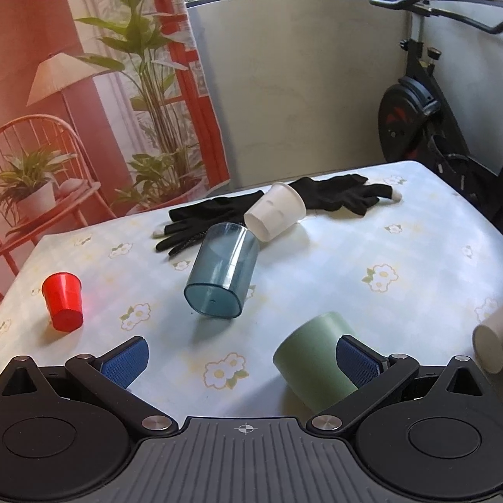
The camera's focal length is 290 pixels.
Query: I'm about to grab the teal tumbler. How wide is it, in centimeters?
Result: ~6.3 centimetres
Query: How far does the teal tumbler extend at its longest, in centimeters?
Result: ~11.0 centimetres
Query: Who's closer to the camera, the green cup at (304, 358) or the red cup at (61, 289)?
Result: the green cup
